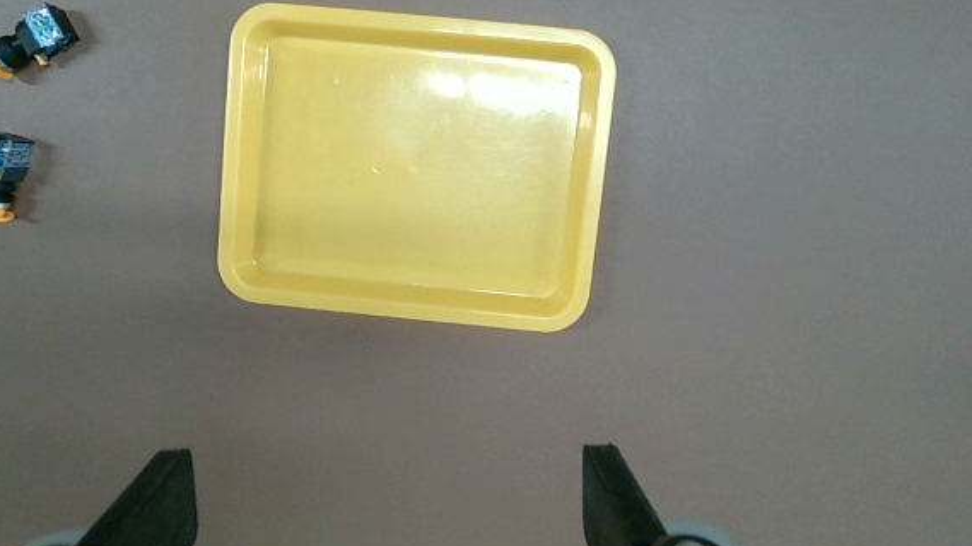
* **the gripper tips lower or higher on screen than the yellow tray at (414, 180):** lower
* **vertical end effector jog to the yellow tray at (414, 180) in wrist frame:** 43 millimeters up
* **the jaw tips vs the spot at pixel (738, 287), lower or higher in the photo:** lower
